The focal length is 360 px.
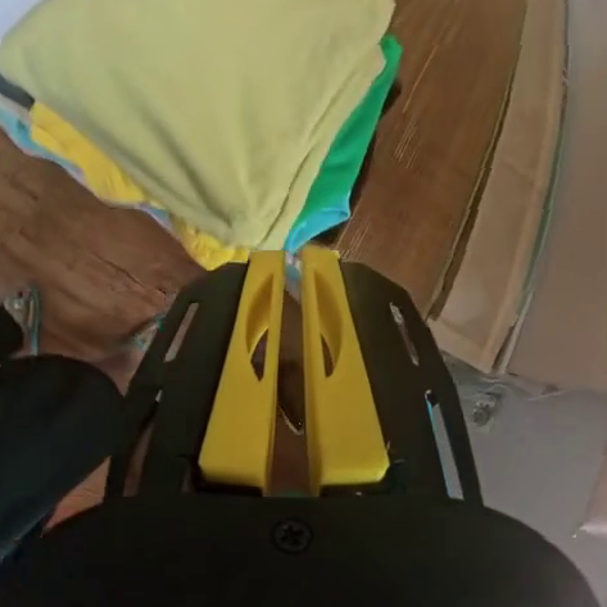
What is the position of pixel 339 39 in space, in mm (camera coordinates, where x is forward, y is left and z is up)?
(260, -33, 229)

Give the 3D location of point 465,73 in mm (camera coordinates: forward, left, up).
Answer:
(641, -365, 494)

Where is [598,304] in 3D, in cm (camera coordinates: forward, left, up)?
(48.7, -49.4, -1.8)

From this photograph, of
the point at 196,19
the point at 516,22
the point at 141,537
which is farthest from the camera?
the point at 516,22

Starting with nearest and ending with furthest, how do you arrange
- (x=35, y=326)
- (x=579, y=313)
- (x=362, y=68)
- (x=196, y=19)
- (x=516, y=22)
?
(x=196, y=19)
(x=362, y=68)
(x=579, y=313)
(x=516, y=22)
(x=35, y=326)

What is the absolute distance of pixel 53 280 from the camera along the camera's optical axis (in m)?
1.061

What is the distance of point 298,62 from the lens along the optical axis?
0.819 ft

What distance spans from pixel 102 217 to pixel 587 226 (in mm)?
1361

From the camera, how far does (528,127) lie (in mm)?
657

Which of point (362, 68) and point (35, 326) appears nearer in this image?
point (362, 68)

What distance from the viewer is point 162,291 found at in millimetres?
1137

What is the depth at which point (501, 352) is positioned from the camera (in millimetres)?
641

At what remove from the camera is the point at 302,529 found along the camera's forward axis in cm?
5.1

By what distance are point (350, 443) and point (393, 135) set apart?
659 mm

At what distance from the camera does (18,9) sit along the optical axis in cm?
19.2

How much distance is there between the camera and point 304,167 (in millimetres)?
283

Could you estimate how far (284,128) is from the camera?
25.7 cm

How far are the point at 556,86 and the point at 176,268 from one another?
4.132 feet

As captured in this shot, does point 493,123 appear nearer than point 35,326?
Yes

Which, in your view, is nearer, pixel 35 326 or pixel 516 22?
pixel 516 22

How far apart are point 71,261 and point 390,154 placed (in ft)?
3.527

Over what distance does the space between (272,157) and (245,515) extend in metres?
0.253

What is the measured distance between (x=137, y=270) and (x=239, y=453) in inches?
46.99
